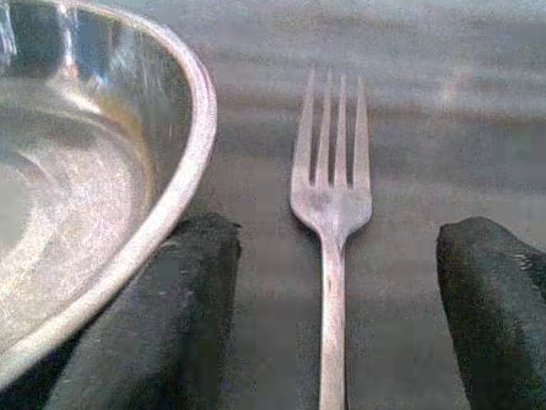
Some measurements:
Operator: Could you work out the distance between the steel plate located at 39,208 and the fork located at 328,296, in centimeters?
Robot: 7.9 centimetres
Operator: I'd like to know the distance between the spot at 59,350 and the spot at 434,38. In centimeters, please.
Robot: 20.2 centimetres
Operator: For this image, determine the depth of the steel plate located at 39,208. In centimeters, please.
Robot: 13.2 centimetres
